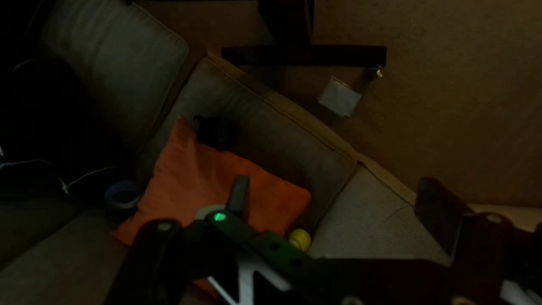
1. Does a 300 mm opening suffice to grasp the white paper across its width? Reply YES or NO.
YES
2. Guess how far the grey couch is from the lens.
Around 916 mm.
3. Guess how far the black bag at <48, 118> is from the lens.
836 mm.
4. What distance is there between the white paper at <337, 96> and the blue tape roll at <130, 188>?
Somewhere around 839 mm.
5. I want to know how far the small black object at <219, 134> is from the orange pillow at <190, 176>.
That's roughly 154 mm.
